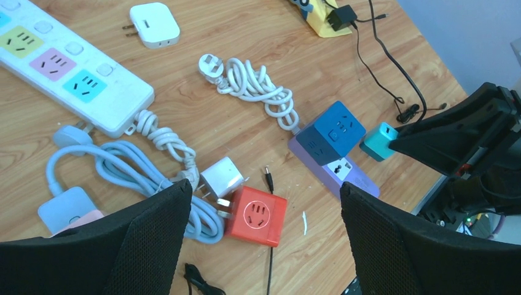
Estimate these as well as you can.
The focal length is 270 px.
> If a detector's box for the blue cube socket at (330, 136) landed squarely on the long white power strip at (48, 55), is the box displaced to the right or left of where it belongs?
left
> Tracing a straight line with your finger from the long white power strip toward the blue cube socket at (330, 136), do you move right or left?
right
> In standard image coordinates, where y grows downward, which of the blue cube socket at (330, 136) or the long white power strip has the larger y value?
the blue cube socket
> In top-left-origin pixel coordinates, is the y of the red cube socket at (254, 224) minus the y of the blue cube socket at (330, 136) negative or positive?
positive
